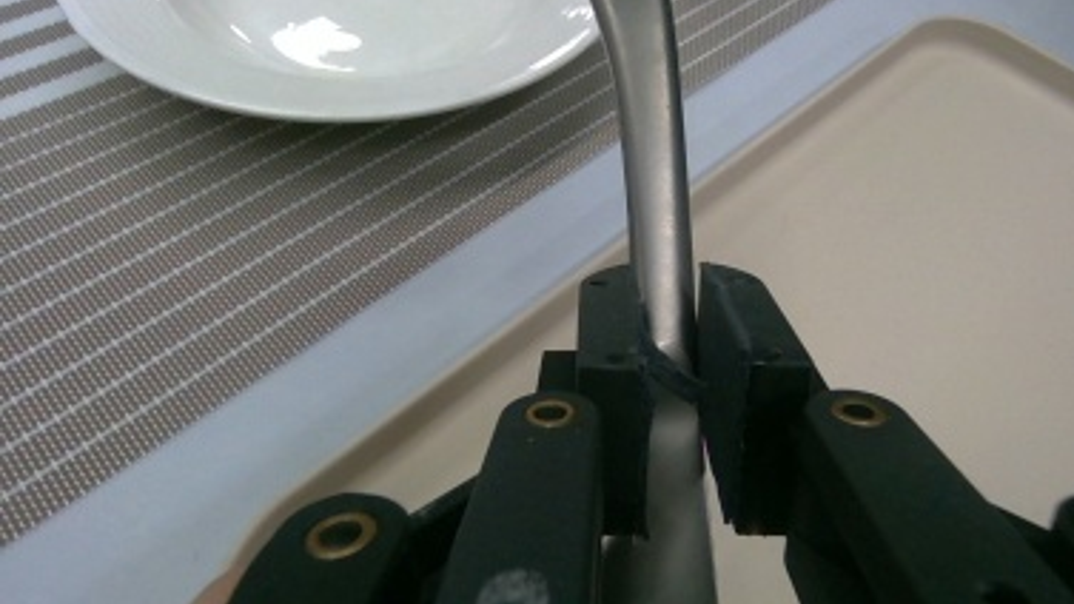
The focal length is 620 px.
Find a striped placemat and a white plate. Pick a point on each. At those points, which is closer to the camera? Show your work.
Striped placemat: pixel (212, 229), depth: about 20.6 cm
White plate: pixel (277, 44), depth: about 24.5 cm
Compare the depths: 20.6 < 24.5
Closer: striped placemat
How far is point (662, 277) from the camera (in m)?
0.098
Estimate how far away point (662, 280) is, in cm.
9.8
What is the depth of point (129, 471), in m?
0.164
